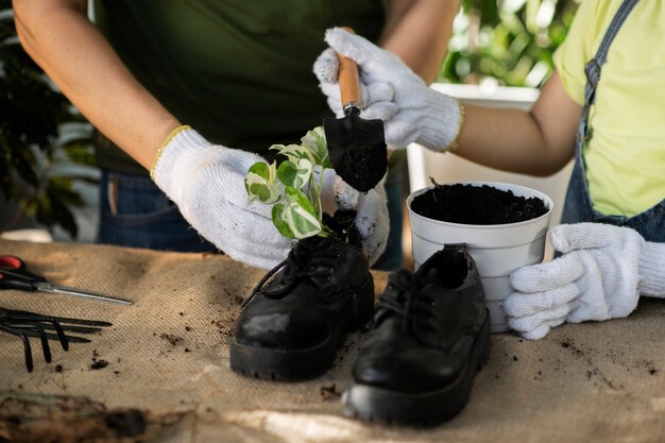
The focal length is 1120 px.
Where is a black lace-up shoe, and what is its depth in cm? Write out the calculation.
Location: (422, 343)
Edges: (386, 420), (466, 252)
Size in the image = √((466 − 386)² + (420 − 252)²) = 186 px
Actual size ≈ 17.8 cm
Depth = focal length × actual size / size in the image = 1120 × 17.8 / 186 = 107.2 cm
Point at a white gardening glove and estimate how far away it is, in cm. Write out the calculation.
Location: (390, 94)
Edges: (325, 38), (456, 140)
Size in the image = √((456 − 325)² + (140 − 38)²) = 166 px
Actual size ≈ 21.2 cm
Depth = focal length × actual size / size in the image = 1120 × 21.2 / 166 = 143.0 cm
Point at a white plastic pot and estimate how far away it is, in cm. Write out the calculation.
Location: (486, 244)
Edges: (411, 228), (542, 257)
Size in the image = √((542 − 411)² + (257 − 228)²) = 134 px
Actual size ≈ 14.4 cm
Depth = focal length × actual size / size in the image = 1120 × 14.4 / 134 = 120.4 cm
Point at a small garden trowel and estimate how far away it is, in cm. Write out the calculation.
Location: (355, 136)
Edges: (346, 28), (365, 191)
Size in the image = √((365 − 346)² + (191 − 28)²) = 164 px
Actual size ≈ 18.0 cm
Depth = focal length × actual size / size in the image = 1120 × 18.0 / 164 = 122.9 cm
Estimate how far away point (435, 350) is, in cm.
106.0
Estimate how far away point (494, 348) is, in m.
1.200
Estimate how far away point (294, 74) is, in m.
1.609
